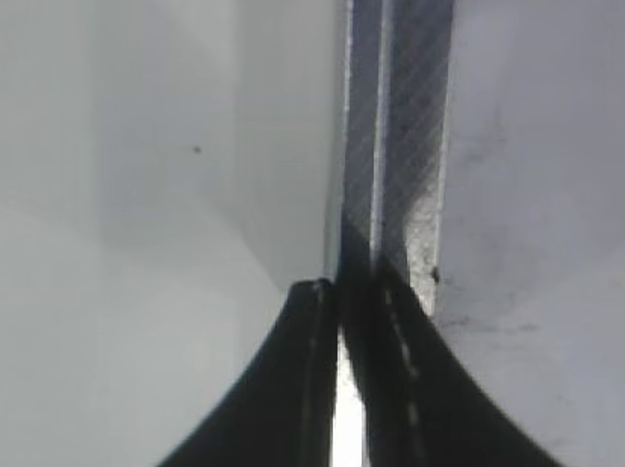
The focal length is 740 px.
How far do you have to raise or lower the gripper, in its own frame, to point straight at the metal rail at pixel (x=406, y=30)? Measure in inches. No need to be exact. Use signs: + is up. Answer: 2
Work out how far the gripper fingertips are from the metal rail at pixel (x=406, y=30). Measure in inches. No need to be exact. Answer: 2
